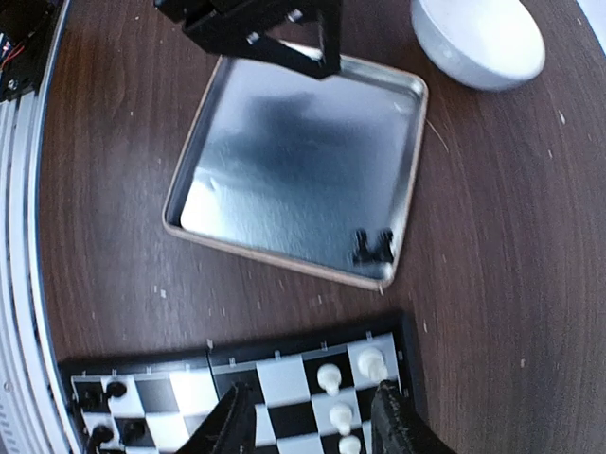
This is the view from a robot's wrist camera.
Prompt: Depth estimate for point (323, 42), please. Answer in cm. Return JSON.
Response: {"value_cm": 13.4}

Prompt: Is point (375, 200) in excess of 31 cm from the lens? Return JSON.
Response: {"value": false}

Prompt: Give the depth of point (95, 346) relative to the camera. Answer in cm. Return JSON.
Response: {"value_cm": 21.1}

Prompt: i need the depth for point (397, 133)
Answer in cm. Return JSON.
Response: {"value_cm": 23.9}

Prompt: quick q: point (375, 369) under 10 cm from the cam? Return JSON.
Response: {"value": false}

